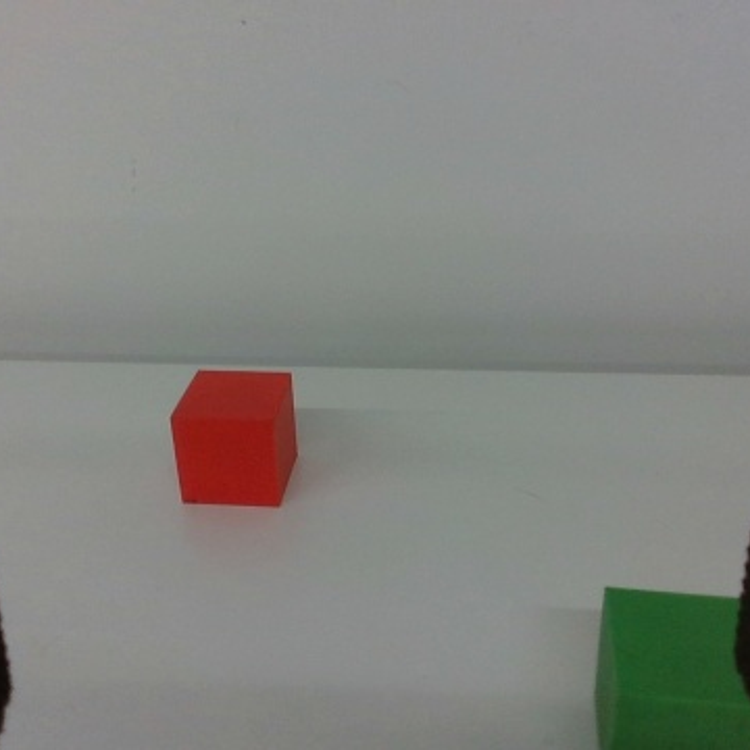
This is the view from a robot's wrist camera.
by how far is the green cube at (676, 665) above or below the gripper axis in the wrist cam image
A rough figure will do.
In the gripper's frame, the green cube at (676, 665) sits relative to its pointing line, up or down, at 0.11 m down.

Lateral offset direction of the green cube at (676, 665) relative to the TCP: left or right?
The side of the gripper that the green cube at (676, 665) is on is the right.

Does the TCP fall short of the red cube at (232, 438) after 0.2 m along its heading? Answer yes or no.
Yes

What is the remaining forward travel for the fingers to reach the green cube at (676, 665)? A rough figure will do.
Projected onto the approach axis, the distance from the fingertips to the green cube at (676, 665) comes to 0.14 m.

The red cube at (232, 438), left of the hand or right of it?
For alignment with the red cube at (232, 438), the direction of travel is left.

